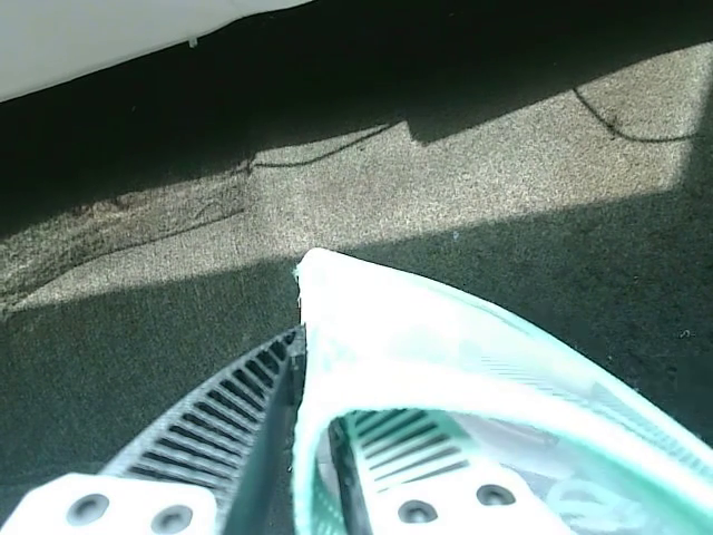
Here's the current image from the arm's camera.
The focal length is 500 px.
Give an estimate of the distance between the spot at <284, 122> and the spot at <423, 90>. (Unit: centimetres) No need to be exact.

~10 cm

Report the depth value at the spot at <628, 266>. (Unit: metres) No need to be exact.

~0.30 m

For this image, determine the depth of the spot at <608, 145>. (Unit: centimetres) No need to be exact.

~31 cm

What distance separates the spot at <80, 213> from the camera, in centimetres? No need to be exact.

~40 cm

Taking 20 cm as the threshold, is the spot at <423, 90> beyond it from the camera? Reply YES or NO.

YES

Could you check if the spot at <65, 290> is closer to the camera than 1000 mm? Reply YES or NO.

YES

